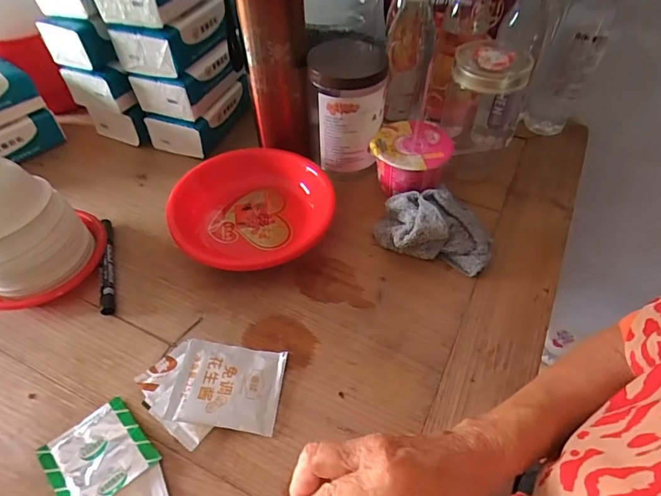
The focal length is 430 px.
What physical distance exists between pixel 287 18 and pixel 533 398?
44.3 centimetres

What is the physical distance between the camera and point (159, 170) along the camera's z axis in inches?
24.24

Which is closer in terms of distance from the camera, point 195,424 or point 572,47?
point 195,424

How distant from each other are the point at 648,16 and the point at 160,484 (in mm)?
743

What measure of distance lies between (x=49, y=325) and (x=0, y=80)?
13.41 inches

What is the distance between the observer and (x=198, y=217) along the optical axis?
493 mm

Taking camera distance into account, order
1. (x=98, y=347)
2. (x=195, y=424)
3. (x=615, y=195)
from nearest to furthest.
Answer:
(x=195, y=424) < (x=98, y=347) < (x=615, y=195)

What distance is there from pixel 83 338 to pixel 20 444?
104 millimetres

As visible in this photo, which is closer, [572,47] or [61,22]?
[61,22]

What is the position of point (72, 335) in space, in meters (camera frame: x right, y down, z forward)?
(-0.267, 0.091, 0.446)

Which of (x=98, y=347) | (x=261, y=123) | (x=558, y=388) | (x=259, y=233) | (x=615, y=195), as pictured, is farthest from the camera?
(x=615, y=195)

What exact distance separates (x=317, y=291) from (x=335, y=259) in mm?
48

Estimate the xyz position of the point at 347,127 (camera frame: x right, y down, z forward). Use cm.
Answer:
(2.1, -14.7, 52.5)

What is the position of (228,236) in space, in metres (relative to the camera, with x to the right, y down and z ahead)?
(-0.122, -0.014, 0.514)

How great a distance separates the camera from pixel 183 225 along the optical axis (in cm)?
47.0

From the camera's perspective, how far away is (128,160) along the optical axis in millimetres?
629

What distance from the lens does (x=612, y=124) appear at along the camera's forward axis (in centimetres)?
65.3

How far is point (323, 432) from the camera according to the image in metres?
0.383

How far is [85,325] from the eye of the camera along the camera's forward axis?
45.2 cm

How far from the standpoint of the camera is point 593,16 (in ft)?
1.779

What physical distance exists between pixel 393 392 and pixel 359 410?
3.7 cm

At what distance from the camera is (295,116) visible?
22.30 inches

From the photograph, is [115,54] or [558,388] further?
[115,54]
